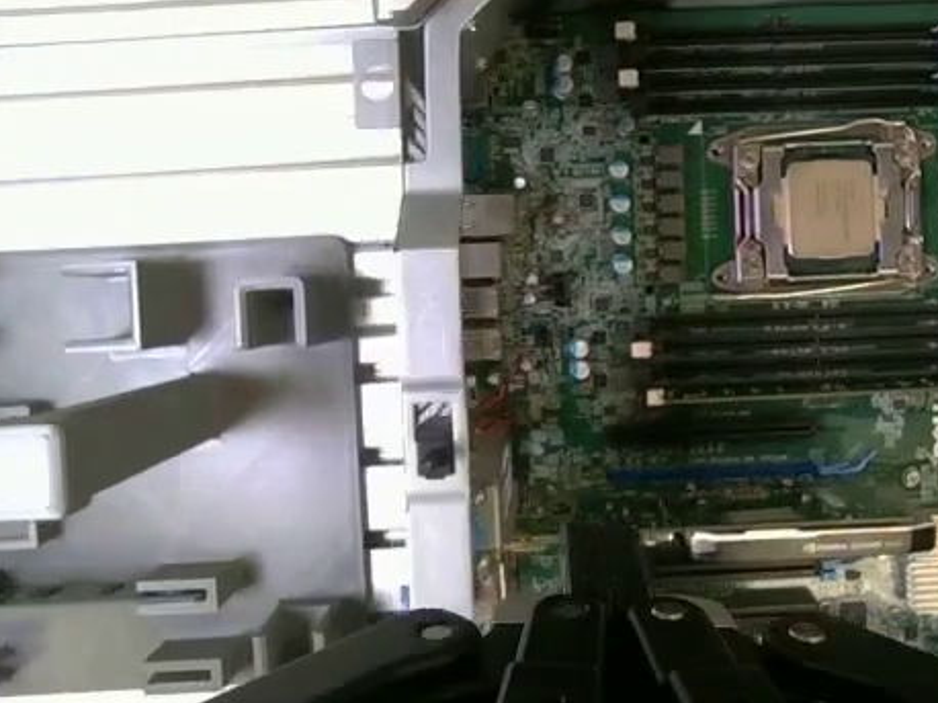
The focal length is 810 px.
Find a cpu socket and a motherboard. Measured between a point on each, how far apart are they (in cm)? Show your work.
Cpu socket: at (830, 195), depth ~ 35.1 cm
Motherboard: at (801, 263), depth ~ 35.3 cm
Difference across the image ~ 3.2 cm
Depth difference = 35.3 - 35.1 = 0.2 cm
Total distance = sqrt(difference across the image**2 + depth difference**2) = sqrt(3.2**2 + 0.2**2) = 3.2 cm
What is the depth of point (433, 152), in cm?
22.3
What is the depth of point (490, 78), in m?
0.356
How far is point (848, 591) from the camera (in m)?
0.361
